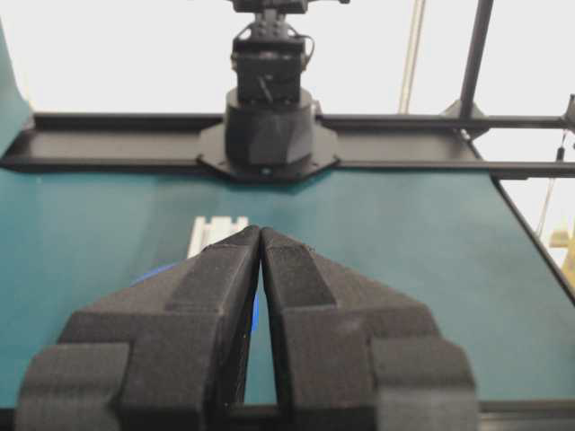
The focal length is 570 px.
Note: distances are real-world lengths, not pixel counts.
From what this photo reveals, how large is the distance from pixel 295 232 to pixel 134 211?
0.699ft

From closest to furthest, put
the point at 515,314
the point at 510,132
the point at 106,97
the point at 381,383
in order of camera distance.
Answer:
1. the point at 381,383
2. the point at 515,314
3. the point at 510,132
4. the point at 106,97

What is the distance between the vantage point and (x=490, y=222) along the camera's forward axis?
28.66 inches

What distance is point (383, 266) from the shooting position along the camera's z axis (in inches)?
25.44

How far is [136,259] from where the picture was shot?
2.149ft

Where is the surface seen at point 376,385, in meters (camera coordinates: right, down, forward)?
(0.013, 0.023, 0.076)

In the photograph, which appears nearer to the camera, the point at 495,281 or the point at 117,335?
the point at 117,335

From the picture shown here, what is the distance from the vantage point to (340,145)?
0.920m

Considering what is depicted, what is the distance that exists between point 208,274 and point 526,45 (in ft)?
4.256

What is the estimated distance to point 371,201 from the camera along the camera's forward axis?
76.9cm

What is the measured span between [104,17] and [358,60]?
0.524 m

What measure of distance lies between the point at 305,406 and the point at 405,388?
14mm

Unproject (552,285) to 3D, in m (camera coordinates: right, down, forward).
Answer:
(0.300, 0.080, 0.621)

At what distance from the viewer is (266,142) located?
79.4 cm

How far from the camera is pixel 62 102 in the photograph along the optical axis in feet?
3.958

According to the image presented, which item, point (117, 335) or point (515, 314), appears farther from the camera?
point (515, 314)

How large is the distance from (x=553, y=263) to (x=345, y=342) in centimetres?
63.2

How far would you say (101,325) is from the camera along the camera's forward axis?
90 mm

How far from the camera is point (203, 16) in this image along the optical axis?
3.660 feet

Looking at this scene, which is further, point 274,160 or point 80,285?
point 274,160

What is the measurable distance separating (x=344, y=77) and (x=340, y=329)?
3.920ft

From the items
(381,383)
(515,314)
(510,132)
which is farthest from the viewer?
(510,132)

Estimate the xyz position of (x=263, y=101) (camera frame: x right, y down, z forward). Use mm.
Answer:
(-18, -149, 775)
